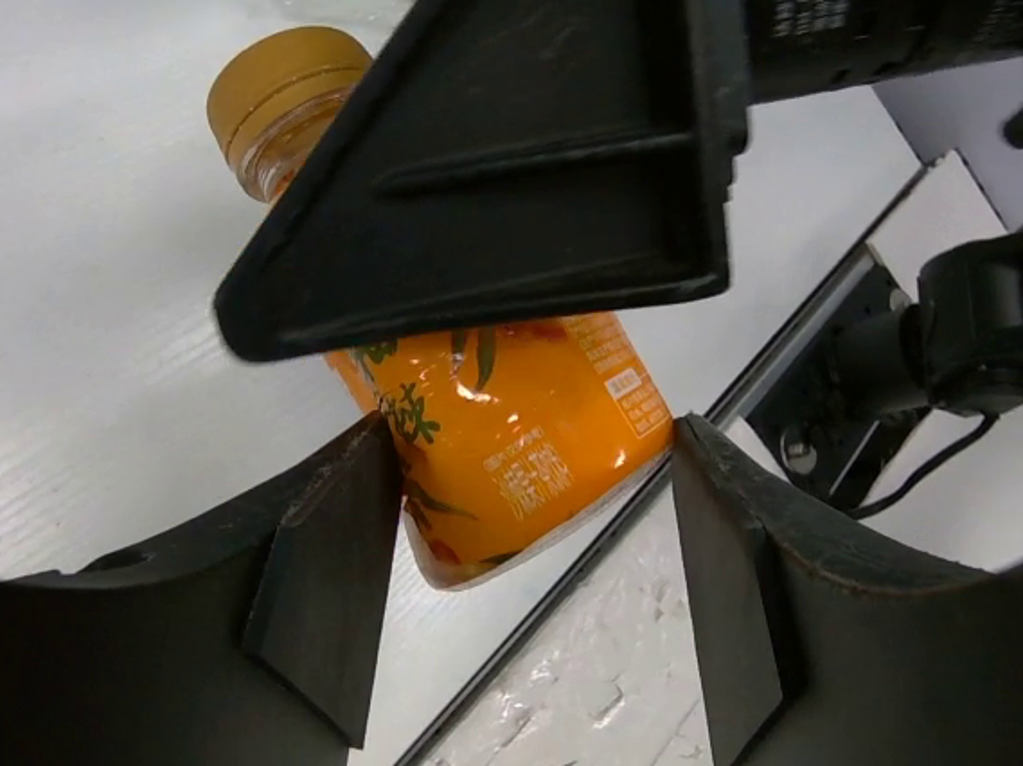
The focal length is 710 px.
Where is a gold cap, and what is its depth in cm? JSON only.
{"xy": [302, 63], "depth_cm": 14.3}
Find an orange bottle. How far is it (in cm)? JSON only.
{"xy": [522, 423], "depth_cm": 12.1}
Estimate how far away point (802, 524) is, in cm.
8.6
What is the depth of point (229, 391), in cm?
28.0
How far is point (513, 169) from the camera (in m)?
0.107
